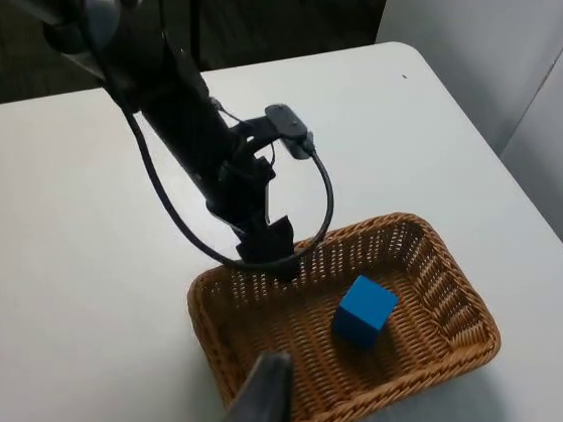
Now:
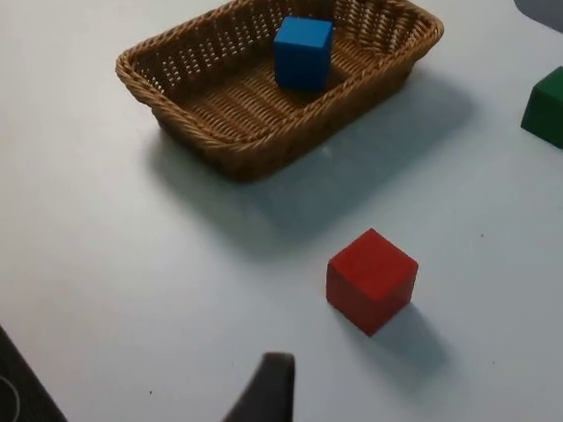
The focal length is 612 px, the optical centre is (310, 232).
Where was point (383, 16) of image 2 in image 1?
[451, 294]
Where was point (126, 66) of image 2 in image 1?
[197, 297]
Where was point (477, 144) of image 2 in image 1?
out of view
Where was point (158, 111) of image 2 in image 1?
[209, 362]
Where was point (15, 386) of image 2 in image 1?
hidden
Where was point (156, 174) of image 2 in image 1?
[190, 397]
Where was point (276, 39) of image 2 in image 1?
[343, 303]
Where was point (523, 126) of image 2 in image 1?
out of view
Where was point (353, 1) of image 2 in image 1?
[430, 261]
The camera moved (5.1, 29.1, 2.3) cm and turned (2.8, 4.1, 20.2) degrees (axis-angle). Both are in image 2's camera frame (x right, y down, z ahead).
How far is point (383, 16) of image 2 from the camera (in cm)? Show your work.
Same point in image 1: (451, 294)
Lens distortion: small
With the camera's turn undone = (451, 294) rotated by (-2.8, -4.1, -20.2) degrees = (425, 278)
Shift in y = 278 − 16 = 262 px
Pixels from centre = 278 − 232 = 46 px
Depth = (focal length × move down − pixels from centre × move ahead) ÷ shift = (612 × 29.1 − 46 × 2.3) ÷ 262 = (17809.2 − 105.8) ÷ 262 = 17703.4 ÷ 262 = 67.6 cm
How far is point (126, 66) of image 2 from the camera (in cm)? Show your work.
Same point in image 1: (197, 297)
Lens distortion: small
With the camera's turn undone = (197, 297) rotated by (-2.8, -4.1, -20.2) degrees = (186, 372)
Shift in y = 372 − 66 = 306 px
Pixels from centre = 372 − 232 = 140 px
Depth = (focal length × move down − pixels from centre × move ahead) ÷ shift = (612 × 29.1 − 140 × 2.3) ÷ 306 = (17809.2 − 322) ÷ 306 = 17487.2 ÷ 306 = 57.1 cm
